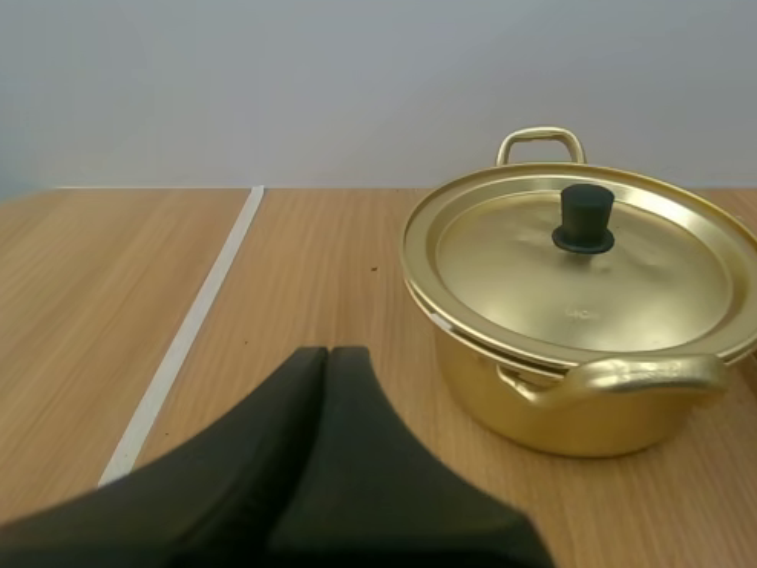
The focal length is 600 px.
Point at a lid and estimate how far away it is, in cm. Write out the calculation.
Pixel: (567, 264)
Edge pixels: (430, 193), (748, 350)
Span in the image = √((748 - 430)² + (350 - 193)²) = 355 px
Physical span ≈ 16.9 cm
Depth = focal length · physical span / span in the image = 600 · 16.9 / 355 = 28.6 cm
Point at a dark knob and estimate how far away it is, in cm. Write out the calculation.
Pixel: (587, 202)
Edge pixels: (583, 184), (583, 253)
Span in the image = 253 - 184 = 69 px
Physical span ≈ 3.1 cm
Depth = focal length · physical span / span in the image = 600 · 3.1 / 69 = 27.0 cm
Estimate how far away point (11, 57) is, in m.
0.446
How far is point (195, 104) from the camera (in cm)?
46.3
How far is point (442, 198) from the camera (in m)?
0.325
